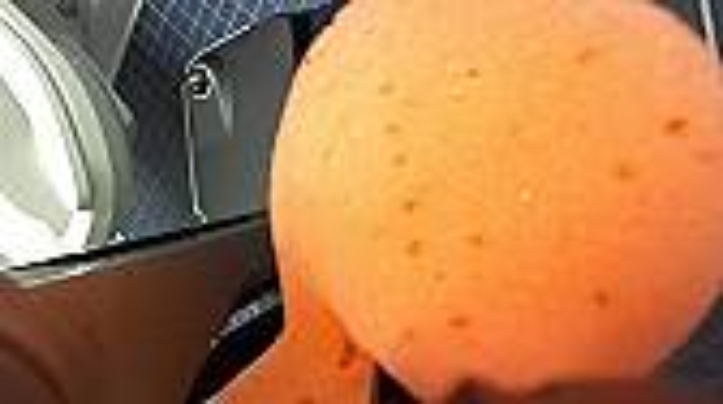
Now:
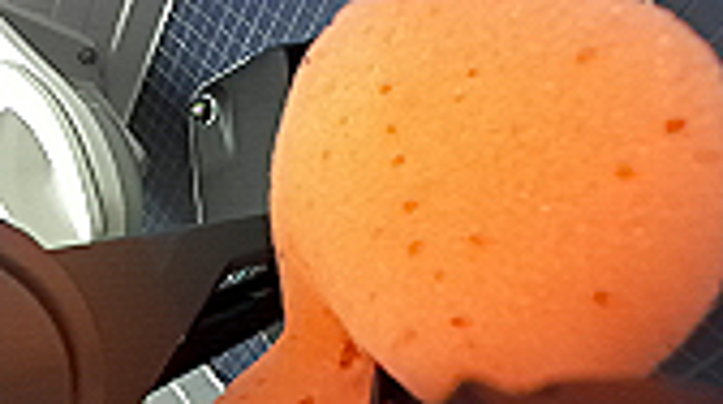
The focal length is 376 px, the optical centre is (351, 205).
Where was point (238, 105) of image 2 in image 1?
[237, 78]
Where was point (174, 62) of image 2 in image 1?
[162, 18]
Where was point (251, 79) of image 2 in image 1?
[251, 51]
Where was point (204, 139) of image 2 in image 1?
[200, 114]
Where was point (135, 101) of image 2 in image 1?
[122, 59]
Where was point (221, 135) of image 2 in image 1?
[218, 110]
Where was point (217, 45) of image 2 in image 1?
[208, 1]
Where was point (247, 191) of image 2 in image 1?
[245, 171]
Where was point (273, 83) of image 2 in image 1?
[275, 55]
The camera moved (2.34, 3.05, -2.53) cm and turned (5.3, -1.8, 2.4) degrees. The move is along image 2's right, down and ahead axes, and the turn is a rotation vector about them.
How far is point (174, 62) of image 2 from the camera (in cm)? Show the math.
Same point in image 1: (162, 18)
Lens distortion: small
Without the rotation = (162, 18) rotated by (-5.3, 1.8, -2.4) degrees = (177, 69)
Shift in y = 69 - 62 = 7 px, too small to triangulate
Depth by eye ≈ 106.1 cm
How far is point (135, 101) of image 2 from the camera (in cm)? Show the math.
Same point in image 1: (122, 59)
Lens distortion: small
Without the rotation = (122, 59) rotated by (-5.3, 1.8, -2.4) degrees = (139, 109)
Shift in y = 109 - 101 = 8 px, too small to triangulate
Depth by eye ≈ 115.1 cm
